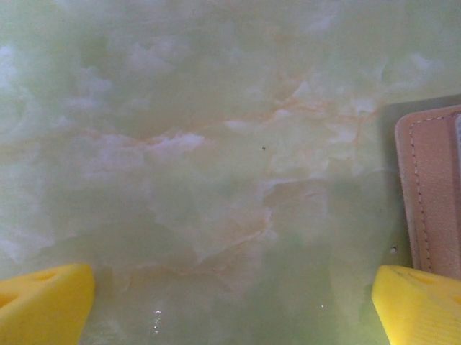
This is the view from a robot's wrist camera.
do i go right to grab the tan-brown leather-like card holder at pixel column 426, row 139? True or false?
true
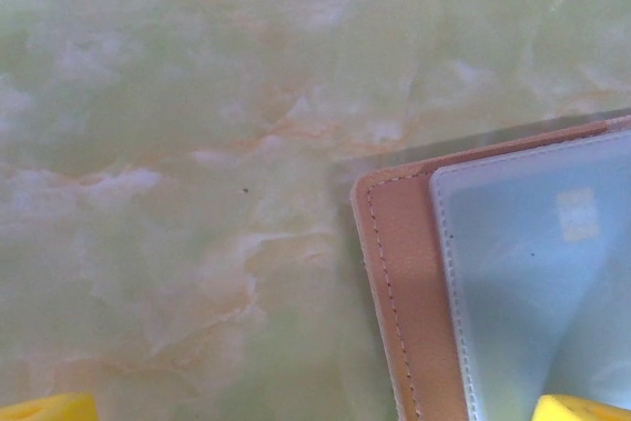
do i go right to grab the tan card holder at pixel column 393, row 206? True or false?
true
